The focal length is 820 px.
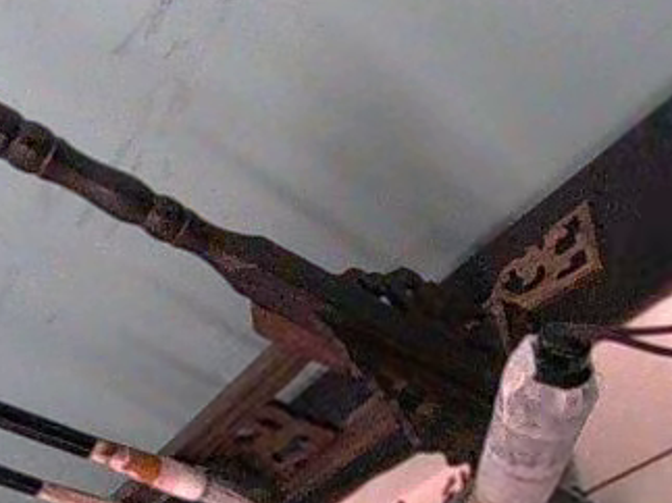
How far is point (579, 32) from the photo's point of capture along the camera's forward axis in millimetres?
318

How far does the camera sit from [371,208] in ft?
1.260

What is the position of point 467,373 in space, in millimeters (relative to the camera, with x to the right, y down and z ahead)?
(44, 41, 276)

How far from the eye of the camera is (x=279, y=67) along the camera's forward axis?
1.083 feet

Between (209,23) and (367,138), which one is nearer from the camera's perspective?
(209,23)

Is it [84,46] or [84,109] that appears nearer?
[84,46]

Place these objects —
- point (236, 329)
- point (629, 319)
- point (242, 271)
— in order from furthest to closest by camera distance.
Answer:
1. point (236, 329)
2. point (629, 319)
3. point (242, 271)

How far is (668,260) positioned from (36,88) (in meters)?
0.255

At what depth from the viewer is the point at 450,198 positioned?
1.245 ft

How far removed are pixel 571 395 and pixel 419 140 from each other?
24.3cm

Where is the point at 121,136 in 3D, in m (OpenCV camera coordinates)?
(-0.092, -0.050, 0.355)

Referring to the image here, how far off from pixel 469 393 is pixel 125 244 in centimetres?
20.4

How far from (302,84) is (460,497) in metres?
0.182

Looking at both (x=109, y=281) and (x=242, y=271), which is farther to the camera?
(x=109, y=281)

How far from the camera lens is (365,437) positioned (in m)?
0.298

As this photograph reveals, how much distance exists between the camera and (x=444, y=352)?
276 millimetres

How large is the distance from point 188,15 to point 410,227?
0.144 metres

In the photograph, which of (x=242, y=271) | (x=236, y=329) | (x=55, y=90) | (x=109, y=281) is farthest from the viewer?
(x=236, y=329)

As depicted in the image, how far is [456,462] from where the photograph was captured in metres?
0.252

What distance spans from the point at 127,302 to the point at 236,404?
0.170 metres

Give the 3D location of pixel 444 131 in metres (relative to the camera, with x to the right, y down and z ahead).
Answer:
(0.046, -0.051, 0.353)

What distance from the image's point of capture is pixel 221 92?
13.35 inches

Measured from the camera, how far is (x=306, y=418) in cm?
29.8
